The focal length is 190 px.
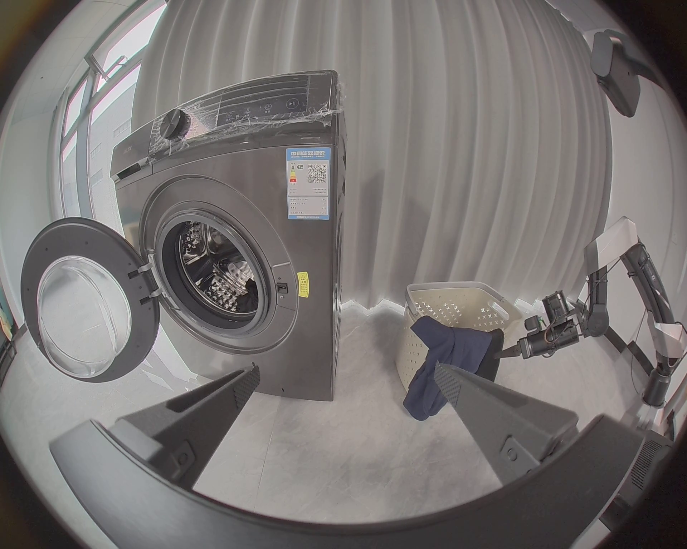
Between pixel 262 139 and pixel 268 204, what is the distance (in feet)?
0.344

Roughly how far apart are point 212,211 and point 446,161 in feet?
2.828

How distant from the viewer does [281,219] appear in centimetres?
29.0

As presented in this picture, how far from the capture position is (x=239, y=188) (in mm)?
267

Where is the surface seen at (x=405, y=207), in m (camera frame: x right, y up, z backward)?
(0.305, 0.329, -0.854)

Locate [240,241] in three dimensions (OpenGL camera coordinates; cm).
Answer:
(-19.1, 6.2, -31.7)

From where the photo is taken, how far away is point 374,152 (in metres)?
0.693

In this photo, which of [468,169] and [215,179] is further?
[468,169]

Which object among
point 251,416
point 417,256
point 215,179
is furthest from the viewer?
point 417,256

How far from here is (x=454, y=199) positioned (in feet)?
2.552

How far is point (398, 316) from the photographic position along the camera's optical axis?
1009 mm

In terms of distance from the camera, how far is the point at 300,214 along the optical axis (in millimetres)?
285

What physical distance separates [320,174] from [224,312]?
1.563 feet

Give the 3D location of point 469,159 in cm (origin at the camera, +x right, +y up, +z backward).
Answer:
(57.5, 52.5, -66.1)

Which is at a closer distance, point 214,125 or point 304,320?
point 214,125

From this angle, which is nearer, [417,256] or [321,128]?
[321,128]

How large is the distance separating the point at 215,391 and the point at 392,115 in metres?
0.898

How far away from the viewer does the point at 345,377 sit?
667 mm

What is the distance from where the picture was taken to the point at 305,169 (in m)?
0.253

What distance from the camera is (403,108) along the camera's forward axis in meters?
0.605

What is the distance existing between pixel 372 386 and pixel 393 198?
2.606 ft

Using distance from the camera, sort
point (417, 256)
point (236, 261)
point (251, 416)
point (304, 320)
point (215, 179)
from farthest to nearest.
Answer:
point (417, 256) → point (236, 261) → point (251, 416) → point (304, 320) → point (215, 179)

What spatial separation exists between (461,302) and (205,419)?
825 millimetres
